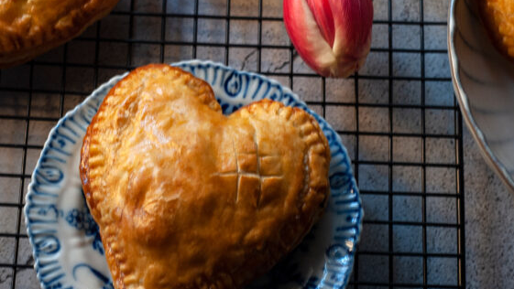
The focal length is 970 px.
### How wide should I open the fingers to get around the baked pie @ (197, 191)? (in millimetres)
Something like 112 millimetres.

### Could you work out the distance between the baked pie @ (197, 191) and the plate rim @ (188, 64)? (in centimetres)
It comes to 7.6 centimetres.

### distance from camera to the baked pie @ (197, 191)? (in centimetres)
I'd say 43.2 centimetres.

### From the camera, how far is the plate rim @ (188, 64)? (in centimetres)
Roughly 47.7 centimetres from the viewpoint.

